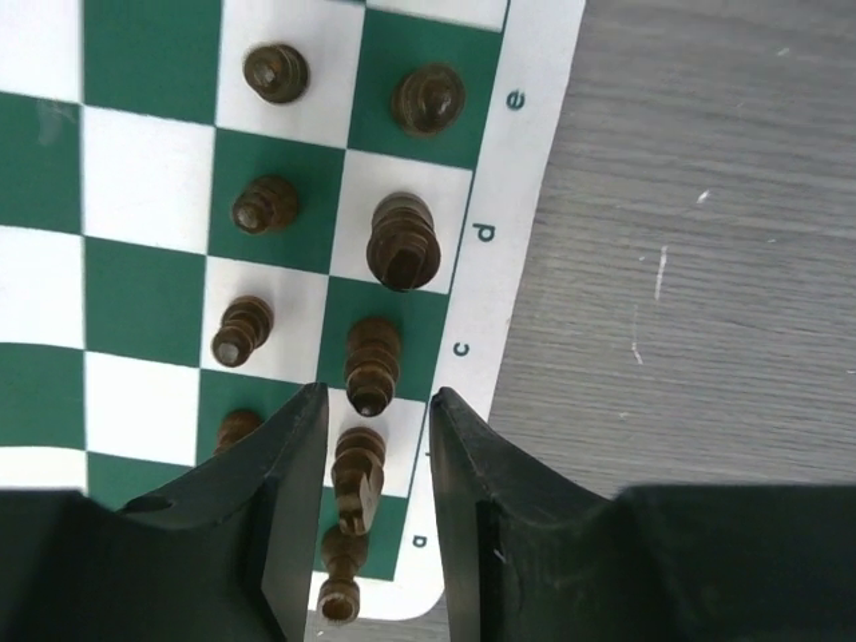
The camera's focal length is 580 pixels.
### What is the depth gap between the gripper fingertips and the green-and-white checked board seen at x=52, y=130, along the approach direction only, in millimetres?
It's 64 mm.

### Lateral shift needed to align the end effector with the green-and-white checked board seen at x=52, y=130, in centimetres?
My estimate is 9.0 cm left.

